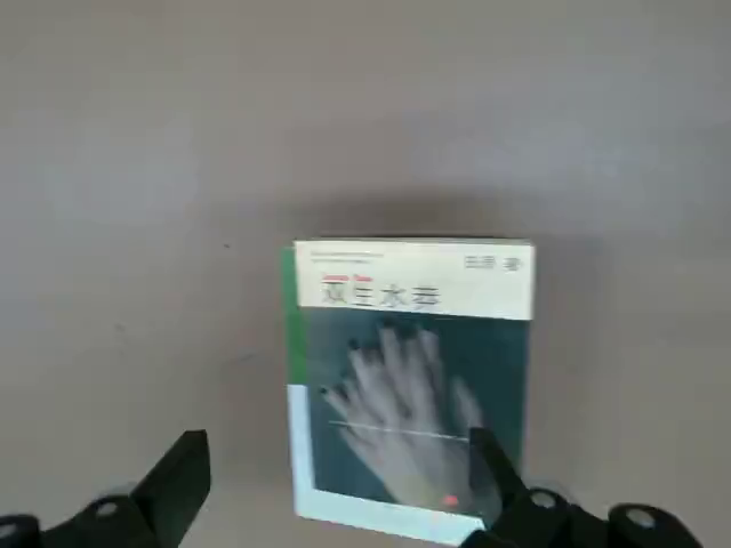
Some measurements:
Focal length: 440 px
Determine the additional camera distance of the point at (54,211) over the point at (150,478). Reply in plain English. I'd say 33.2 centimetres.
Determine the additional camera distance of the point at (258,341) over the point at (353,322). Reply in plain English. I'd say 8.6 centimetres.
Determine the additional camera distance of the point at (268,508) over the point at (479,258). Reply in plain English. I'd say 16.0 centimetres.
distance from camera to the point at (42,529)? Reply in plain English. Close to 53.4 centimetres.
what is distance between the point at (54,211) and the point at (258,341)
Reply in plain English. I'd say 25.0 centimetres.
